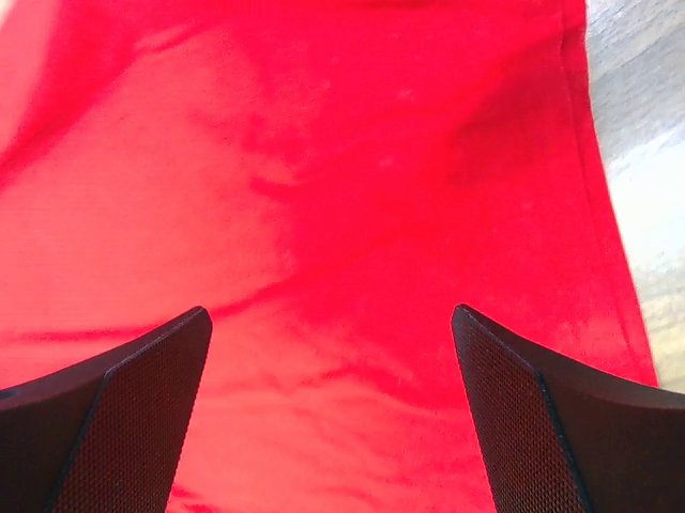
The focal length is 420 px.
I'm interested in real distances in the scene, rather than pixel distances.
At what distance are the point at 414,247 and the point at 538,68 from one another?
96 millimetres

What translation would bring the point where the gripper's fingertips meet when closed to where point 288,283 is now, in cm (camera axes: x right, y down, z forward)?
(-2.8, -0.5, 10.5)

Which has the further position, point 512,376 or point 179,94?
point 179,94

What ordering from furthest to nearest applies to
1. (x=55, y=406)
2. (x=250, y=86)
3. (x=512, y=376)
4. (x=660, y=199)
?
(x=250, y=86)
(x=660, y=199)
(x=512, y=376)
(x=55, y=406)

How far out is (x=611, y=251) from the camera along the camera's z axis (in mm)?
185

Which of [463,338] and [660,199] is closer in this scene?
[463,338]

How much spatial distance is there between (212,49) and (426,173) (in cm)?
12.7

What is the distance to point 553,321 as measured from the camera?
206mm

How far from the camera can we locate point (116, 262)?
0.988 feet

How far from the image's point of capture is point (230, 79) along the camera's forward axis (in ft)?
0.711

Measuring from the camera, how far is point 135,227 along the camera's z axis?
0.281m

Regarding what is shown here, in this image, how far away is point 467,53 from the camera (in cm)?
17.4

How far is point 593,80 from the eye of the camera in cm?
16.4

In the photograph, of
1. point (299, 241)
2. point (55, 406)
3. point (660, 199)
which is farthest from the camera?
point (299, 241)

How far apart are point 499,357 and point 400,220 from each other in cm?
11.8

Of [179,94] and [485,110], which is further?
[179,94]

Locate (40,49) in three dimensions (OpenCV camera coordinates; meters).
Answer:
(-0.185, -0.127, 0.252)

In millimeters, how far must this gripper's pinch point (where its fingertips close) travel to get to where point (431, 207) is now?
87

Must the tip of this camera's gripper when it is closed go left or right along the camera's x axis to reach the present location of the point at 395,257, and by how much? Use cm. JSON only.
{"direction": "right", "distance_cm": 3.2}

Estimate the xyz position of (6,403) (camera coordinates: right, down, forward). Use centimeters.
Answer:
(-5.6, 2.4, 6.9)

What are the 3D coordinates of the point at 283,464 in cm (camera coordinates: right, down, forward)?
(-4.8, 15.9, 32.3)

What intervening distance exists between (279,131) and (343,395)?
168mm

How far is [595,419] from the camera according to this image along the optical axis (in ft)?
0.210

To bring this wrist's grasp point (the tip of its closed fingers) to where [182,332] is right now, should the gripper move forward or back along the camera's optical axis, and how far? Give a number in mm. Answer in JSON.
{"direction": "back", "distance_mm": 25}

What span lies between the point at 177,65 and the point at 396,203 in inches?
5.50

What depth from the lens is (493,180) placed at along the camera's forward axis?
0.191m

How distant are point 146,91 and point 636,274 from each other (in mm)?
269
